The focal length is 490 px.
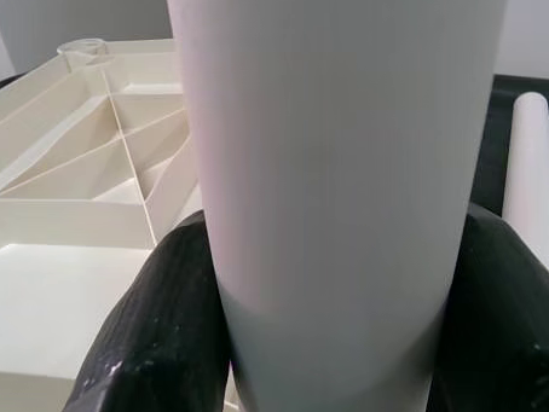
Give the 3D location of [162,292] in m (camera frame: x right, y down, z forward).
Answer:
(-0.014, 0.011, 0.063)

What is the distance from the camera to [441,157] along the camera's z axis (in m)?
0.054

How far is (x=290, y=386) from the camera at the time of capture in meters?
0.070

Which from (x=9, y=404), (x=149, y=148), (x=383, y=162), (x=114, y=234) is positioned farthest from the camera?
(x=149, y=148)

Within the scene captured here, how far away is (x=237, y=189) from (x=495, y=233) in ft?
0.124

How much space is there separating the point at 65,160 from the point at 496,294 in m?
0.338

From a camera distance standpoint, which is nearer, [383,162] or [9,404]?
[383,162]

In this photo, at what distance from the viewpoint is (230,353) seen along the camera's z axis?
0.074m

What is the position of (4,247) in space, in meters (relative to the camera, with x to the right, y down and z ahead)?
(-0.148, 0.022, 0.269)

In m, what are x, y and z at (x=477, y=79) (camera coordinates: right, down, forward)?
(0.023, -0.014, 0.053)

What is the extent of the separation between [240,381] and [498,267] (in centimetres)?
4.2

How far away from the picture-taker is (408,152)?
0.053 metres

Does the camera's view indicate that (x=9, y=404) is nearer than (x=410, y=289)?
No

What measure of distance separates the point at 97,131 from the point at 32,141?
0.163ft

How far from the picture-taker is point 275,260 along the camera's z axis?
5.8cm

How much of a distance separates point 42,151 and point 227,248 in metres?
0.352

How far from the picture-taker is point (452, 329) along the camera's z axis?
2.68 inches

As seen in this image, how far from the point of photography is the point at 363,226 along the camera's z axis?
0.055 m

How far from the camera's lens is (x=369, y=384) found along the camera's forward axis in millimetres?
68

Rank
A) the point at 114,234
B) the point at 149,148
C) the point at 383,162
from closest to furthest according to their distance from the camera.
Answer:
1. the point at 383,162
2. the point at 114,234
3. the point at 149,148

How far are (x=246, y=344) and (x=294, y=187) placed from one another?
2.7 centimetres

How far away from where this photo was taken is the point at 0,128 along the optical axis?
37.9 centimetres

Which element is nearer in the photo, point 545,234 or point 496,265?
point 496,265
